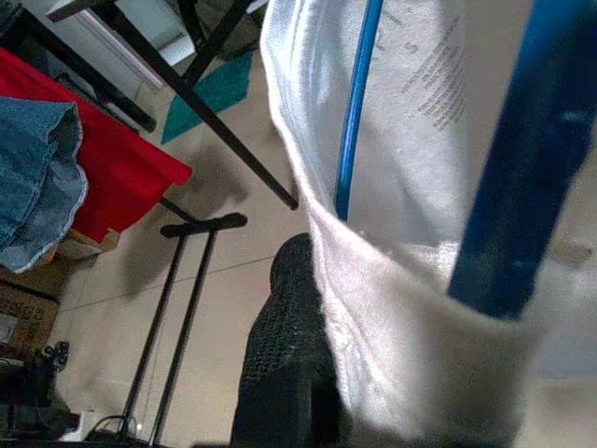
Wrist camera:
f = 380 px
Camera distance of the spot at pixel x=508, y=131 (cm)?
Its depth is about 7.6 cm.
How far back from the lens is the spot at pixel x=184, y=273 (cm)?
Depth: 119.0 cm.
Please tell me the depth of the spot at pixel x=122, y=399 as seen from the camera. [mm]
1086 mm from the camera.
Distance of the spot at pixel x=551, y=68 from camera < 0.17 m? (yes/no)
yes
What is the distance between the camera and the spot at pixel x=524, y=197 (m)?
It's about 0.077 m away.
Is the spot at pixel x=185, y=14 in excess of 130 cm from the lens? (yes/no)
no
